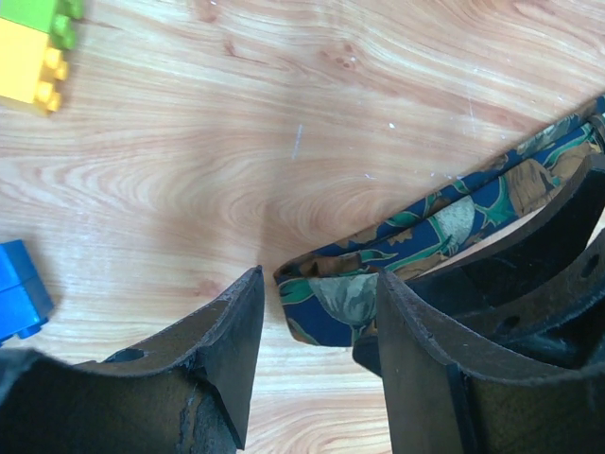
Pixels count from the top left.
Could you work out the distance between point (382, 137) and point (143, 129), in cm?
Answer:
15.1 cm
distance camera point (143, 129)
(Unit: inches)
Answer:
9.0 in
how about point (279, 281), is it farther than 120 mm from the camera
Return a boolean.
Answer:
true
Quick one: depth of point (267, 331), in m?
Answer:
0.256 m
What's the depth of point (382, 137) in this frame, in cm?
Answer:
28.0 cm
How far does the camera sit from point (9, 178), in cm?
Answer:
20.8 cm
